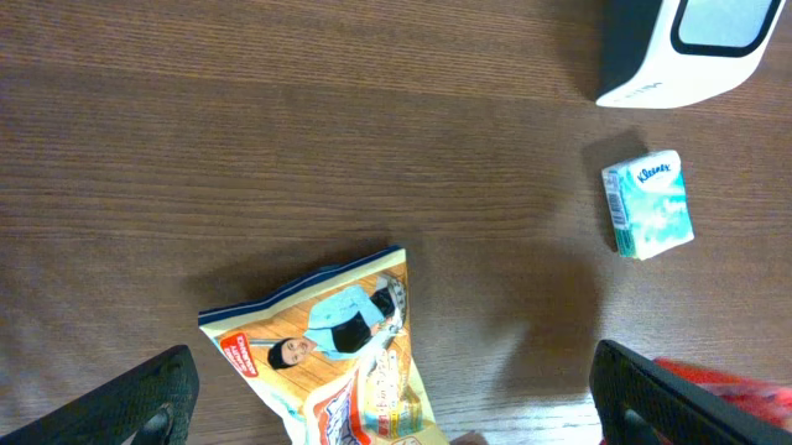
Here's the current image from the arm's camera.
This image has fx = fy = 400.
### how much to nudge the hand left or right for the small green tissue pack
Use inches. Roughly is fine. Just the number. Positive means right.
+7

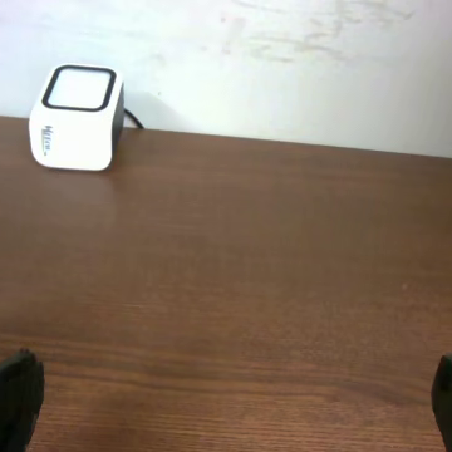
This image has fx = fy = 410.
### how much to nudge the hand left or right for the white barcode scanner
Use inches. Roughly is fine. Just the number. Use signs: + is right.
-7

